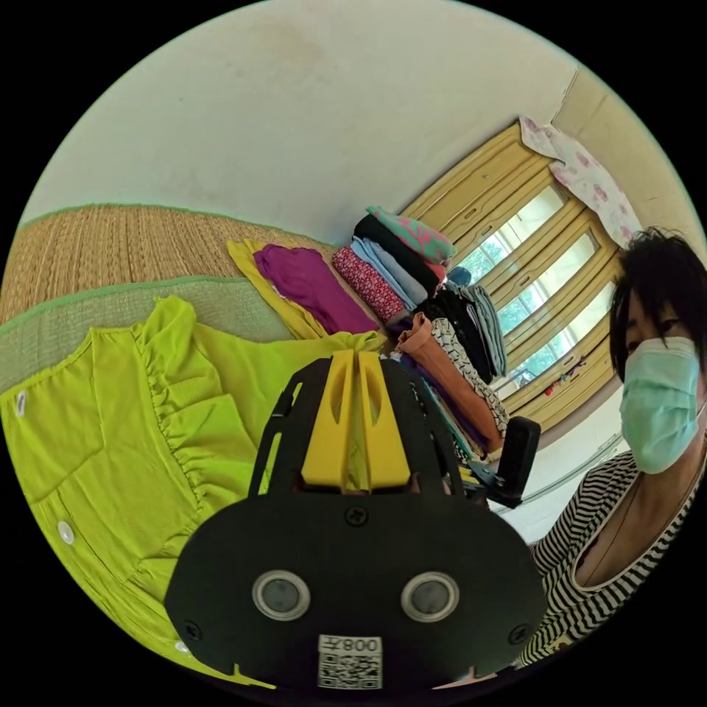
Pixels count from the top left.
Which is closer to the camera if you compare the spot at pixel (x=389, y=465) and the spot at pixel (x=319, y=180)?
The spot at pixel (x=389, y=465).
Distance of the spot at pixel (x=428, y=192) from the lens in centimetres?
Approx. 90.9 centimetres.
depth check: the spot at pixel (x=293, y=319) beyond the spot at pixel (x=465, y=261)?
No.
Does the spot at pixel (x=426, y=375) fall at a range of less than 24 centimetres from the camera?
No.
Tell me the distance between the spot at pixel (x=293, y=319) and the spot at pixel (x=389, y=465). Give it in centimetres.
Approx. 33.8 centimetres.
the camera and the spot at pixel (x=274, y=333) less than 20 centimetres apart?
No.
